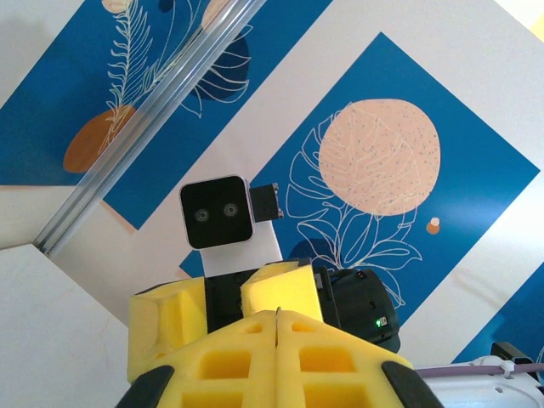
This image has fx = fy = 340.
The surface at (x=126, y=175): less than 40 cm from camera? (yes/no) no
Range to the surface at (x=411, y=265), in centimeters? ~66.8 cm
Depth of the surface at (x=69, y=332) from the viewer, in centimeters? ~51.5 cm
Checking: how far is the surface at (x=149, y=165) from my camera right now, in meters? ~0.680 m
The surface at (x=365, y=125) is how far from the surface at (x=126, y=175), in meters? ~0.493 m
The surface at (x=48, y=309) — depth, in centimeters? ~52.4 cm
